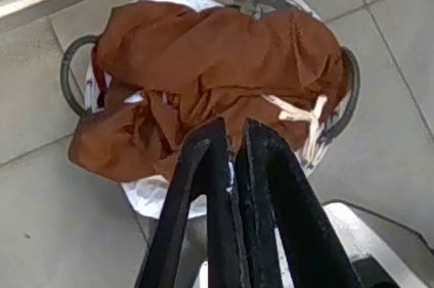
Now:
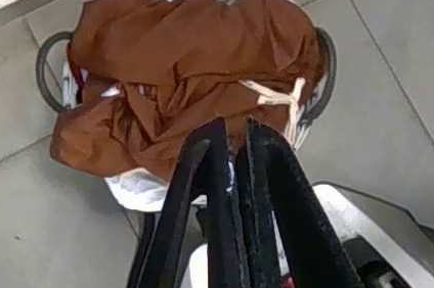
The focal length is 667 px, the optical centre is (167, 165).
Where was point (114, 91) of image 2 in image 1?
[137, 98]
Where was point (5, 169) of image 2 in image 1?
[20, 167]
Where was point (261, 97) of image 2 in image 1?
[282, 112]
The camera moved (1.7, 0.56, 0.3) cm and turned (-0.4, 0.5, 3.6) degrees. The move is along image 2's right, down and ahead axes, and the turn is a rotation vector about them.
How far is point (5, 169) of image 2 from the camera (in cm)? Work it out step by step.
Match in image 1: (20, 167)
Lens distortion: small
Corrected for the turn = (20, 167) rotated by (0.4, -0.5, -3.6) degrees = (14, 172)
Shift in x = 14 - 5 = 9 px, too small to triangulate
Depth: about 133.5 cm
